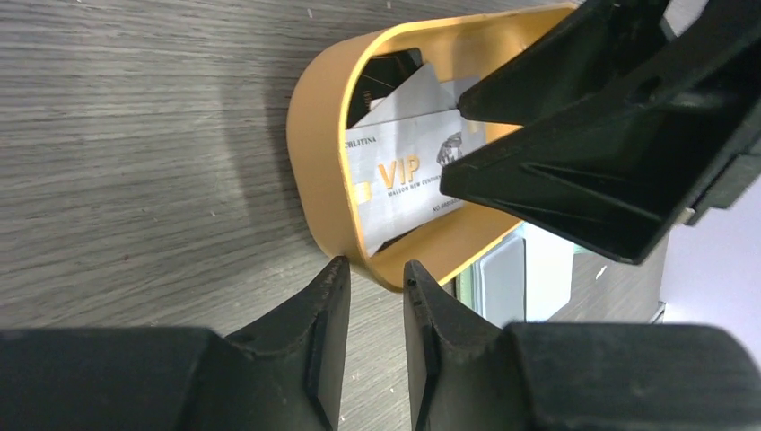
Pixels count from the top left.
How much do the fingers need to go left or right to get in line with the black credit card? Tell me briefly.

Maybe 7 mm right.

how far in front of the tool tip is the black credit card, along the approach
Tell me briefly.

79 mm in the pointing direction.

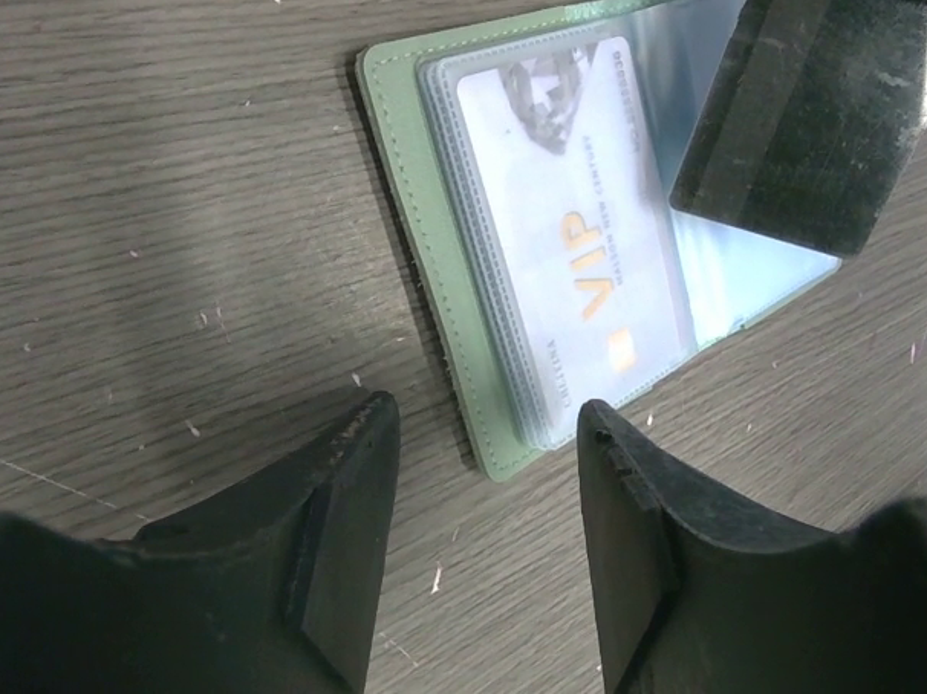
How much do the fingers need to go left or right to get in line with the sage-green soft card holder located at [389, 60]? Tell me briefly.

Maybe 19 mm left.

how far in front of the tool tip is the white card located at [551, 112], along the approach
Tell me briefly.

55 mm in the pointing direction.

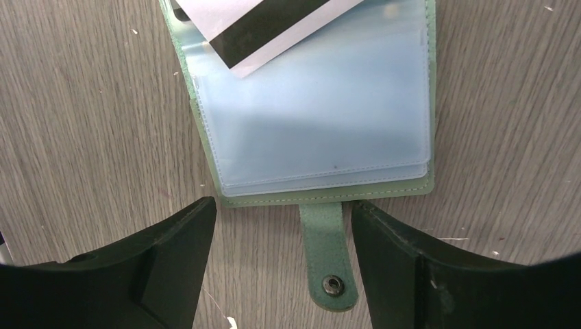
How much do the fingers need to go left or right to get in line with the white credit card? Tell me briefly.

Maybe 10 mm left.

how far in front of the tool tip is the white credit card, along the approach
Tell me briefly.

29 mm in the pointing direction.

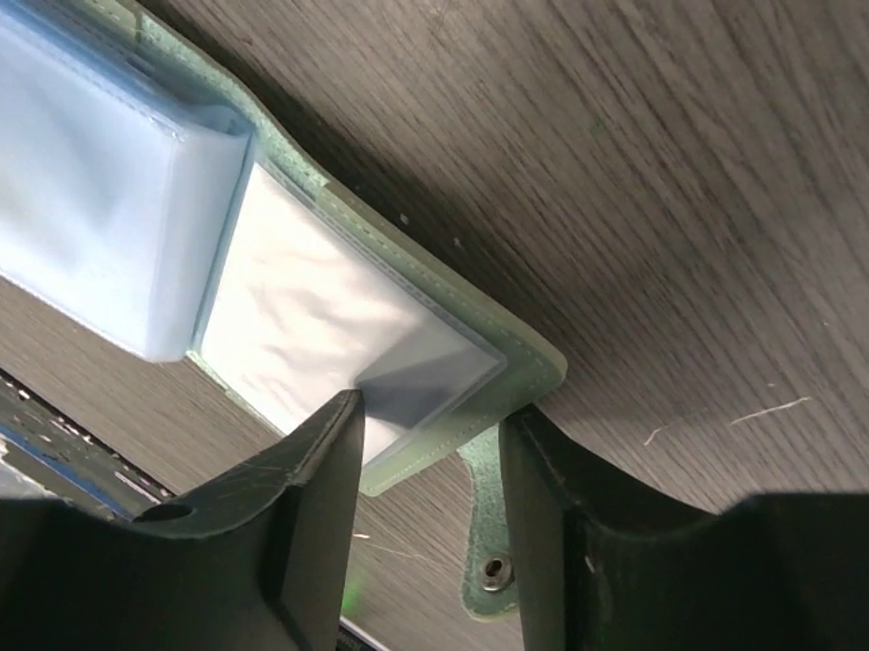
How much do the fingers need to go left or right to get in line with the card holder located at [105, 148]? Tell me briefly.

Maybe 63 mm left.

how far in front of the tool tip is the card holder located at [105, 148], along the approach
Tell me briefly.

20 mm in the pointing direction.

